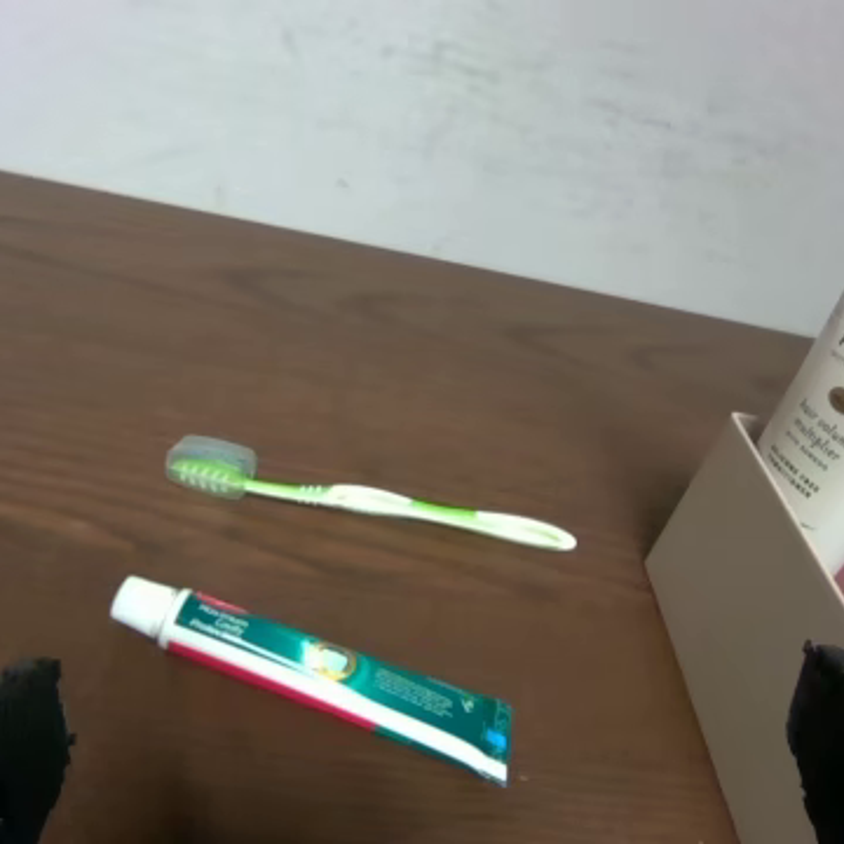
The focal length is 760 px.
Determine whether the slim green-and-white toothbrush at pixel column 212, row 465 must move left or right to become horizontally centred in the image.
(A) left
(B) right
B
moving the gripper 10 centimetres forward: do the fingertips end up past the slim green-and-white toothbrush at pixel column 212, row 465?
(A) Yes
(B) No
B
